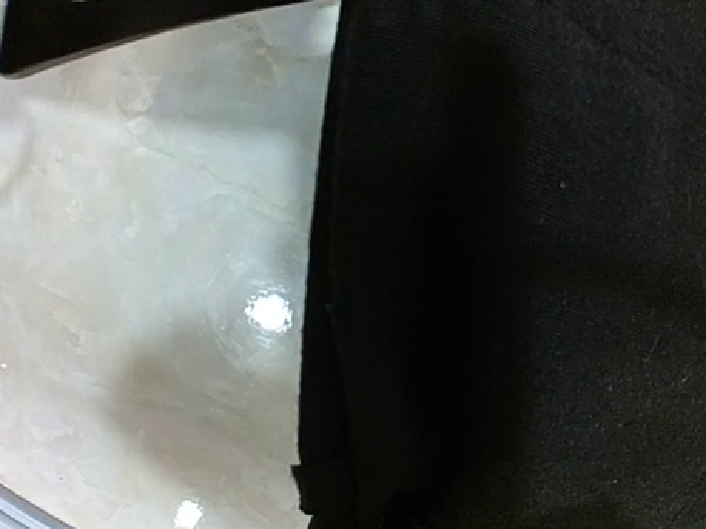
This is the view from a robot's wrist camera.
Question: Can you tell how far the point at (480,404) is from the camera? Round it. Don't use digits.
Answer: five inches

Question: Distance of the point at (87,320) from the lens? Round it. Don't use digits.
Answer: six inches

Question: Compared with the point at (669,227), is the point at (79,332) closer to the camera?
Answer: no

